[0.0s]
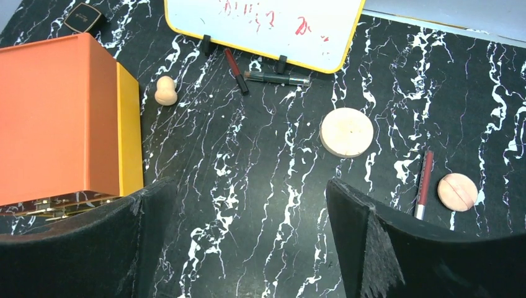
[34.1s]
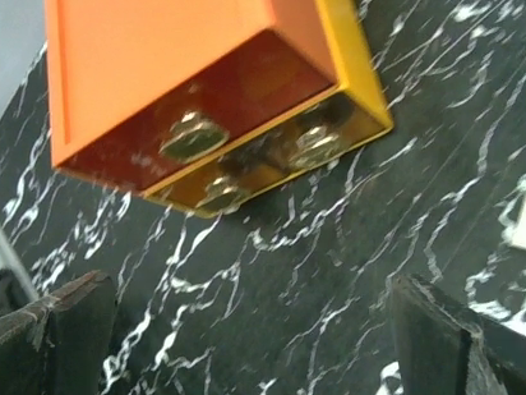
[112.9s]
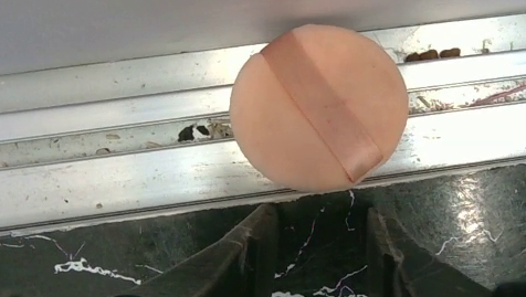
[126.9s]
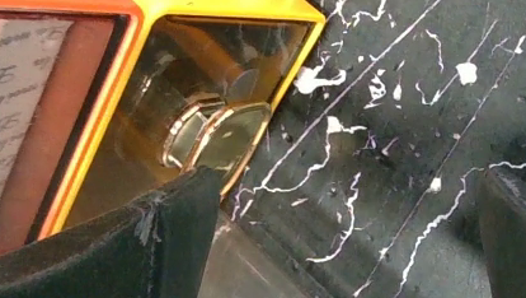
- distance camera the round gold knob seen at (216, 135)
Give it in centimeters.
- 16 cm
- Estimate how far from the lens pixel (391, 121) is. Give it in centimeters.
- 17 cm
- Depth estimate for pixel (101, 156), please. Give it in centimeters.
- 14 cm
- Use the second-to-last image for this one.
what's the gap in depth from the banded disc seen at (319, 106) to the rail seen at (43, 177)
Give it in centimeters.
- 3 cm
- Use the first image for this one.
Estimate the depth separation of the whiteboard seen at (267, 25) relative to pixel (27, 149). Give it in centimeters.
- 12 cm
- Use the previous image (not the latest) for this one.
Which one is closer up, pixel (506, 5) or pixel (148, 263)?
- pixel (148, 263)
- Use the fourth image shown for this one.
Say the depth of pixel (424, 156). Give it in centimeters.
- 17 cm
